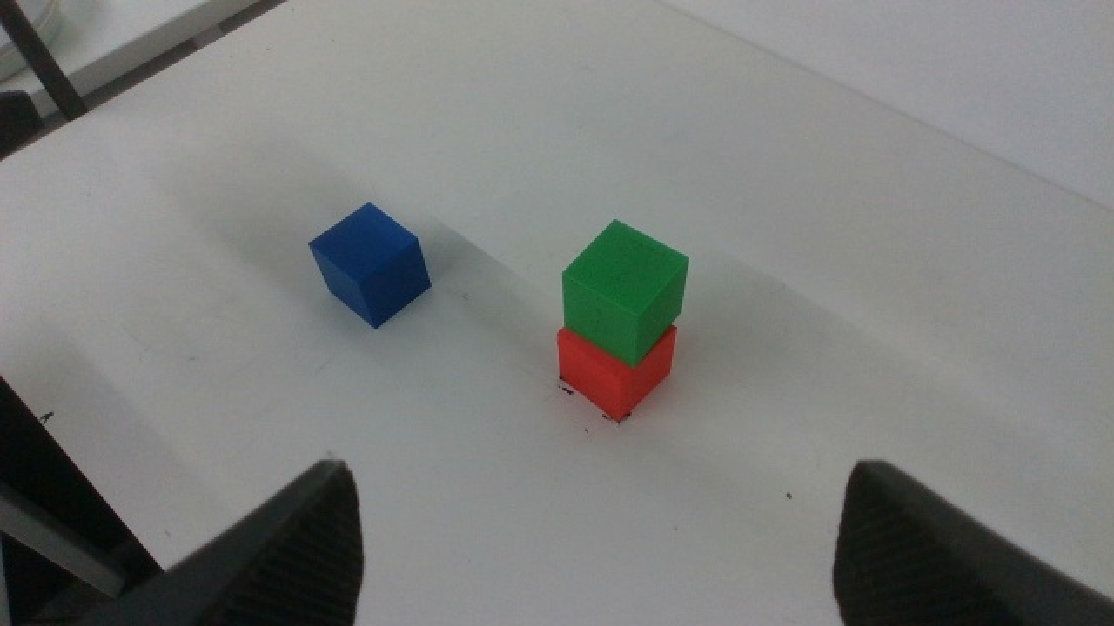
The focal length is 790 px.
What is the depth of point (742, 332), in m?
0.514
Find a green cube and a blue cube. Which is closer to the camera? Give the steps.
Green cube: pixel (624, 277), depth ≈ 40.8 cm
Blue cube: pixel (369, 258), depth ≈ 50.0 cm
Comparison: 40.8 < 50.0
Closer: green cube
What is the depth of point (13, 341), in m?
0.536
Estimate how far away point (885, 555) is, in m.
0.104
